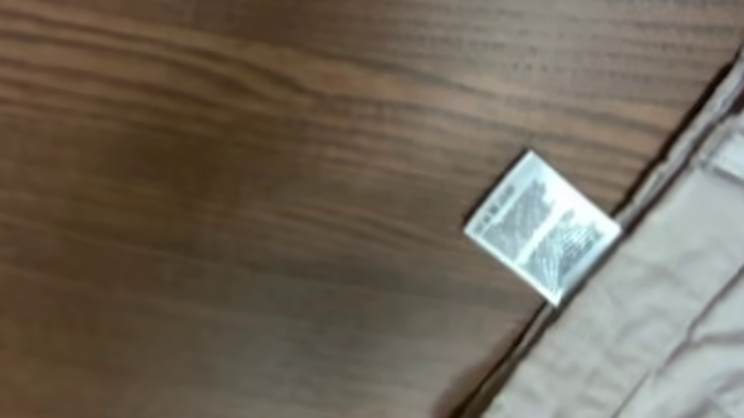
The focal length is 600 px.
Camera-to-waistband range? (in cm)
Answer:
Roughly 23.5 centimeters
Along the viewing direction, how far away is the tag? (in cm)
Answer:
Roughly 21.6 centimeters
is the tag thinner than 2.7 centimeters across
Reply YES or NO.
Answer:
NO
